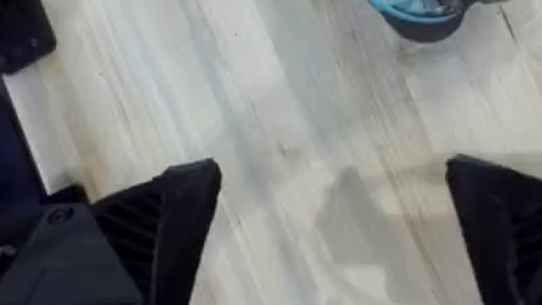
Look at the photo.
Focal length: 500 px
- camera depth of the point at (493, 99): 375 millimeters.
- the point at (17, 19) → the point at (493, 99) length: 443 millimeters.
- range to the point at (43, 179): 518 millimeters.
